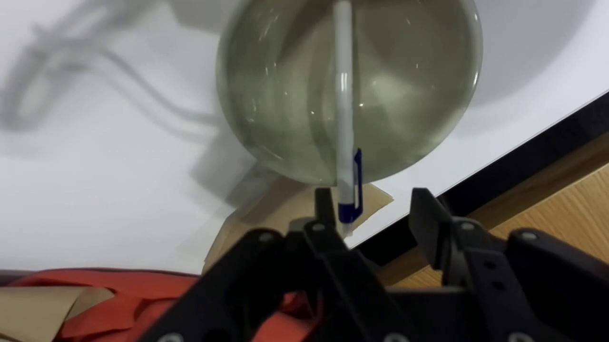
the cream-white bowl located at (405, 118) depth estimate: 22.2 cm
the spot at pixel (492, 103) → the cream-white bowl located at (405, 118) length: 8.8 cm
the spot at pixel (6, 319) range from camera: 33.2 cm
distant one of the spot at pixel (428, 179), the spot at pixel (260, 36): the spot at pixel (428, 179)
